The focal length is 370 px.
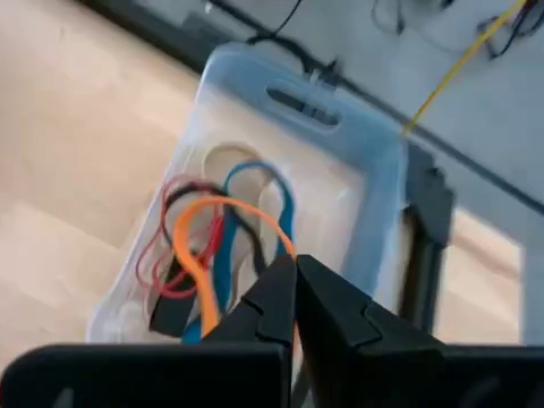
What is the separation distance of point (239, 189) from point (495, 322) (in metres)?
0.25

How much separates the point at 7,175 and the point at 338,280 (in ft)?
0.73

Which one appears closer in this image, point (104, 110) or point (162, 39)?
point (104, 110)

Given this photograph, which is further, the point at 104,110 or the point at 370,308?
the point at 104,110

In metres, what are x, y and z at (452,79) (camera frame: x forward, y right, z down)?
(1.980, 0.957, -0.659)

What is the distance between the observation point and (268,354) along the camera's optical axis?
3.5 centimetres

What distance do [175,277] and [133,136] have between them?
110 millimetres

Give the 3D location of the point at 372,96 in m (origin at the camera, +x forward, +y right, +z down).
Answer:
(1.672, 0.450, -0.482)

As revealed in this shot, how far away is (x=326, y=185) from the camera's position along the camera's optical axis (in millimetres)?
311

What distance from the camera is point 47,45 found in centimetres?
25.7

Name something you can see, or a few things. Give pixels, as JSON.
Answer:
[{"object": "orange band", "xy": [194, 245]}]

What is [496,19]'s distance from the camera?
7.969ft

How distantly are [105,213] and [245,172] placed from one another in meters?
0.10

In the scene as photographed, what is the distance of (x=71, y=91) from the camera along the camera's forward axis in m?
0.25

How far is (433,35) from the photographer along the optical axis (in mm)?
2063

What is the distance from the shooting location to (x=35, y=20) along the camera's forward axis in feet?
0.86

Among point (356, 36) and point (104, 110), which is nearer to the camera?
point (104, 110)

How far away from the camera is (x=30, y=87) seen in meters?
0.24
